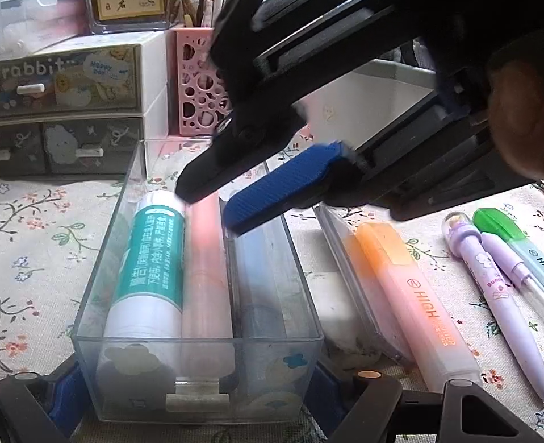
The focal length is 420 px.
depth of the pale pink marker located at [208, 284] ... 15 centimeters
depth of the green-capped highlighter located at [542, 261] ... 22 centimeters
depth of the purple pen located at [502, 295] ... 19 centimeters
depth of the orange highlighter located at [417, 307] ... 18 centimeters
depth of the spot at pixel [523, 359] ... 16 centimeters
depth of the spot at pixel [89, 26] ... 30 centimeters
